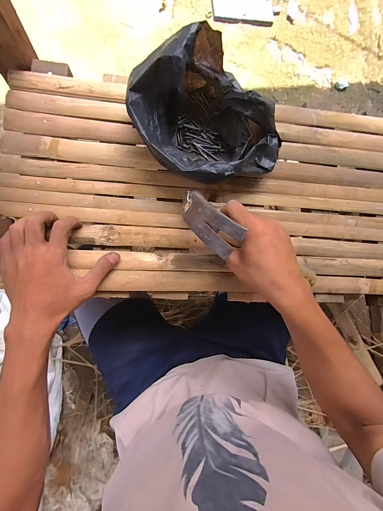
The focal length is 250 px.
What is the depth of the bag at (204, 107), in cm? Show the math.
Edge pixels: (166, 39), (265, 174)
Actual size: about 22.8 cm
Apparent size = sqrt((265 - 166)^2 + (174 - 39)^2) = 167 px
Distance from the camera = focal length * actual size / apparent size = 250 * 22.8 / 167 = 34.1 cm
